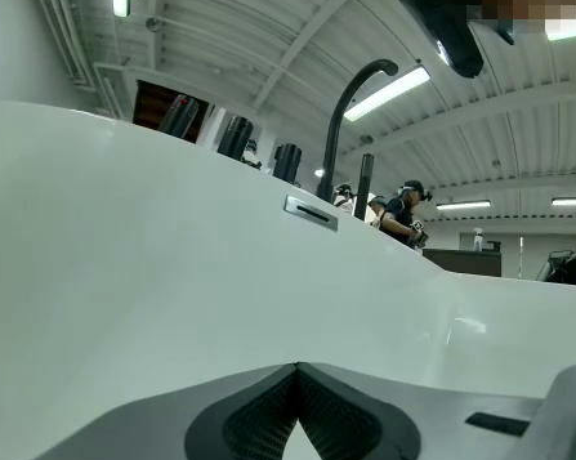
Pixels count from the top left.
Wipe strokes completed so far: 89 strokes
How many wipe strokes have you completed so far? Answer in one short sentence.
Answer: I have completed 89 wipe strokes so far.
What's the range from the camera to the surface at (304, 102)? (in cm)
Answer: 271.5
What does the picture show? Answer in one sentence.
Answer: The view is from inside a glossy white bathtub with a black curved faucet on its rim, and people and ceiling lights of a large room are visible beyond it.
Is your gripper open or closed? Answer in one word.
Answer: Closed
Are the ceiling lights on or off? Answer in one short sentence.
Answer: The ceiling lights are on.
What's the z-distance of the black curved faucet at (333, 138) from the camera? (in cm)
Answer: 40.9
